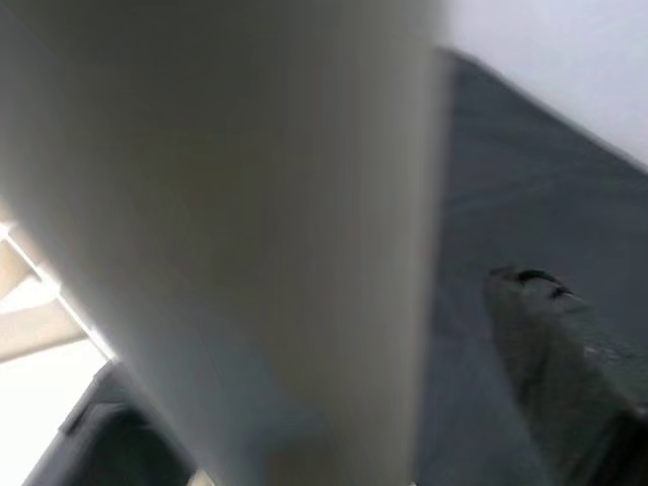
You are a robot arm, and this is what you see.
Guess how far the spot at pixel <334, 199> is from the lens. Roughly 61 millimetres.
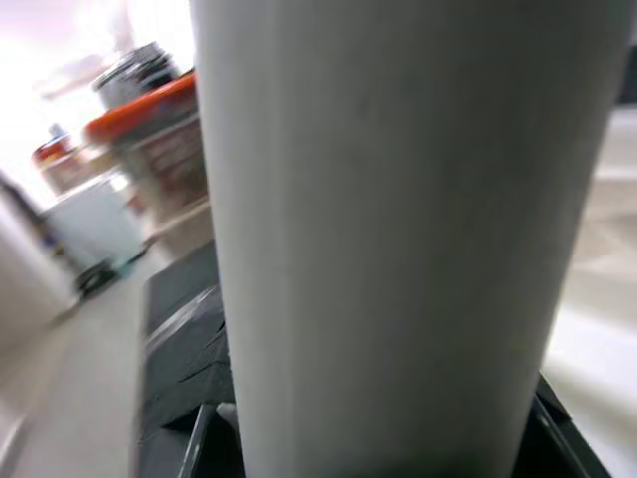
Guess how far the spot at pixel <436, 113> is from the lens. Roughly 40 millimetres.
